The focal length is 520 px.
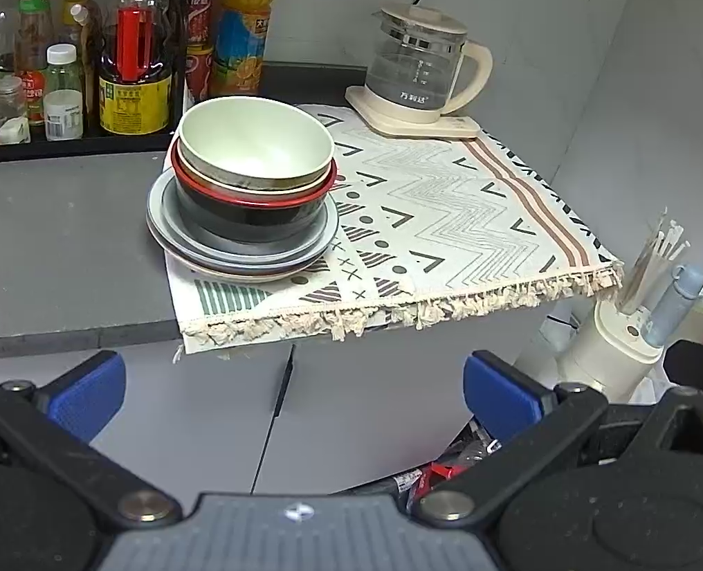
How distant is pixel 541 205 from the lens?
799 mm

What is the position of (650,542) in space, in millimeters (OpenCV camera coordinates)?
(39, 34, 52)

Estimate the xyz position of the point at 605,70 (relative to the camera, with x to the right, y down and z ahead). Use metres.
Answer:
(0.737, -0.579, 1.241)

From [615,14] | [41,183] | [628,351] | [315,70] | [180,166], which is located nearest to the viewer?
[180,166]

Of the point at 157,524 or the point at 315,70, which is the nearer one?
the point at 157,524

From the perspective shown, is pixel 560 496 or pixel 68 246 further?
pixel 68 246

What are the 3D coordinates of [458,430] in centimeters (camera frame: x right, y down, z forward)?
(24.4, 32.8, 111.9)

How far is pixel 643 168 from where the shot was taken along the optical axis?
3.954 ft

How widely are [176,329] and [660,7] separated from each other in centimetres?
135.9

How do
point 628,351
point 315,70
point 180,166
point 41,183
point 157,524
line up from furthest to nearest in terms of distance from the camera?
point 628,351
point 315,70
point 41,183
point 180,166
point 157,524

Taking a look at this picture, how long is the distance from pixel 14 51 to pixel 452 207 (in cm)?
64.9

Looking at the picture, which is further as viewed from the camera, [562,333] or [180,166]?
[562,333]

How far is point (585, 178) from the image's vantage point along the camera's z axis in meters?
1.393

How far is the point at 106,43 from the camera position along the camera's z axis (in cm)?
55.8

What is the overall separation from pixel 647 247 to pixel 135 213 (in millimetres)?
1015

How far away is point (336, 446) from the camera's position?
34.75 inches

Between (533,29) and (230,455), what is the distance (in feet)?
3.600

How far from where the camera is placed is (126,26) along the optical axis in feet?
1.714

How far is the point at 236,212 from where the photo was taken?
17.96 inches

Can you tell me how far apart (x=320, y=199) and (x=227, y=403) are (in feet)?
0.958

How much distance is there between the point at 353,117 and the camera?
0.854m

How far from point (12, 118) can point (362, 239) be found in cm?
48.4

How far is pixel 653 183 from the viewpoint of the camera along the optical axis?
118.7 centimetres
